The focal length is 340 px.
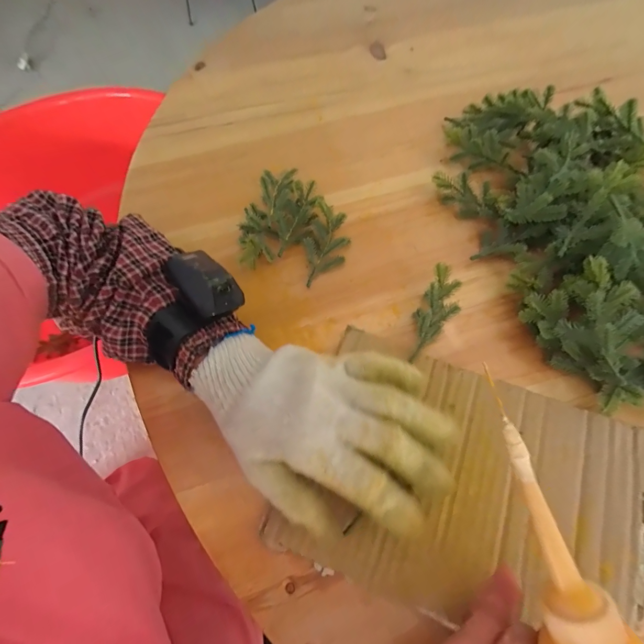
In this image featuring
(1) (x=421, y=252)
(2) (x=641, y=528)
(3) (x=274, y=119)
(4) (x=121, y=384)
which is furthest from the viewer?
(4) (x=121, y=384)

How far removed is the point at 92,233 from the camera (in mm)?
270

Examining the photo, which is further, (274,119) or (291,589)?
(274,119)

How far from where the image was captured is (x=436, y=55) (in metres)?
0.507

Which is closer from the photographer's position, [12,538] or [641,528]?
[12,538]

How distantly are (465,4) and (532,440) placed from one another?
0.714m

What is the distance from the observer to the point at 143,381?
292mm

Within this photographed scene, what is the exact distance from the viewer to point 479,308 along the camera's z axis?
31.4 centimetres

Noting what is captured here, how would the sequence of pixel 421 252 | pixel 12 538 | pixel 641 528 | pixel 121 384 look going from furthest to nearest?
pixel 121 384
pixel 421 252
pixel 641 528
pixel 12 538

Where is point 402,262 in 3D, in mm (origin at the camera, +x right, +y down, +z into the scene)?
(80, -59, 339)

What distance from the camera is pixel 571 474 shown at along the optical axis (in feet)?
0.800

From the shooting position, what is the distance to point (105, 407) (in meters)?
1.072

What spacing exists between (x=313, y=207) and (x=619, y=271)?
26.8 centimetres

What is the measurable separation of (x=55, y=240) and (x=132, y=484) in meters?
0.270

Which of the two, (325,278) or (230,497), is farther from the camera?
(325,278)

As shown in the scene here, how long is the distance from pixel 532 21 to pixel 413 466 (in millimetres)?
700

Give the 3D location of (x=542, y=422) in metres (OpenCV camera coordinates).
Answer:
(0.169, 0.077, 0.262)

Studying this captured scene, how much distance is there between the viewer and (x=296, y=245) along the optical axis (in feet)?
1.130

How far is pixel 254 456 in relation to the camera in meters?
0.213

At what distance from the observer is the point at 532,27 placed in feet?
1.721

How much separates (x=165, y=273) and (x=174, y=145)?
24.6cm

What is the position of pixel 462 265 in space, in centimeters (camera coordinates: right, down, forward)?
(13.7, -5.5, 33.4)

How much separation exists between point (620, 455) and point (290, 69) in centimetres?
57.6
